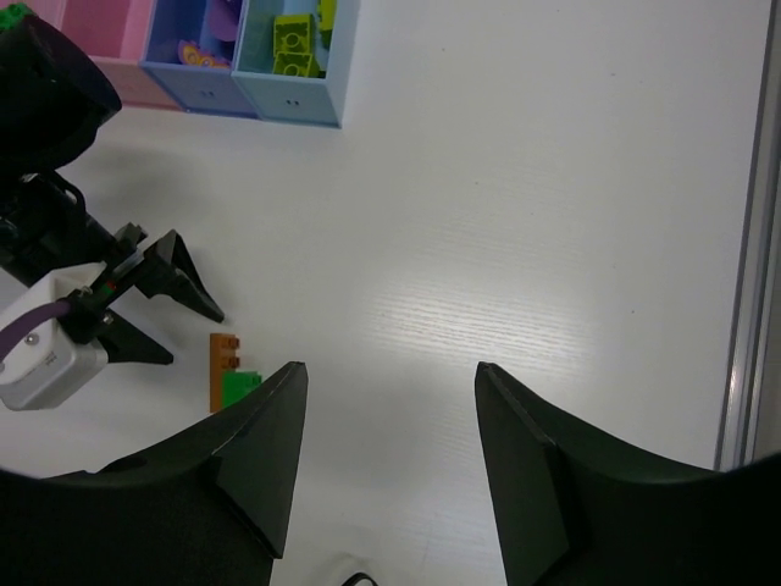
If you cut the picture in two and binned the half without the metal rail at <748, 247>, which half, left or right, did you bin?
left
Poking the metal rail at <748, 247> so it moves toward the image's vertical centre line: left or right side?
right
Compared with the right side of the image, does the left side show less or more of the purple-blue tray at <195, 88>?
more
If you were moving the purple-blue tray at <195, 88> instead, would you move it left or right, as the camera sees it, to put it dead centre?
right
